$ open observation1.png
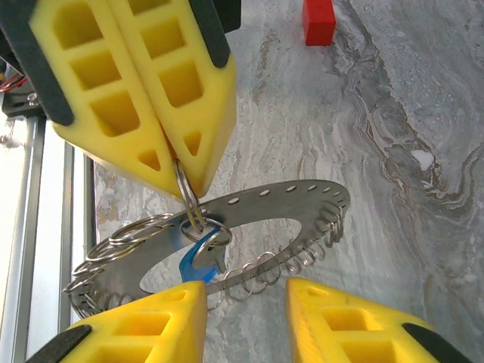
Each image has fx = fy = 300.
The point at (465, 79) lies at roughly 31 cm from the camera.
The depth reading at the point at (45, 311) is 21 cm.
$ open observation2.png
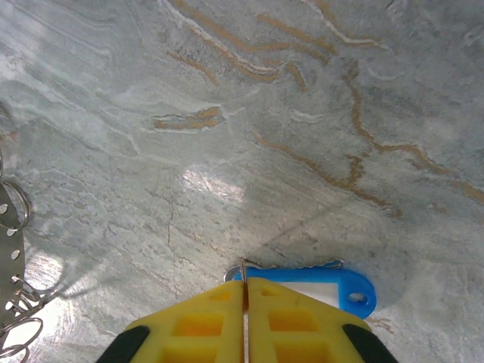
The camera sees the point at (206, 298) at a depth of 8 cm.
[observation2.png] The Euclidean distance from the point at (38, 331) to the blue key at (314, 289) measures 15 cm.
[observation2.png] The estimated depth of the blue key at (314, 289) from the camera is 10 cm.
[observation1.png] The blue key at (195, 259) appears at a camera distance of 12 cm.
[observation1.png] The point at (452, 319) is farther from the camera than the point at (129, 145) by 12 cm.
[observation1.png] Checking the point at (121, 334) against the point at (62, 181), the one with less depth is the point at (121, 334).
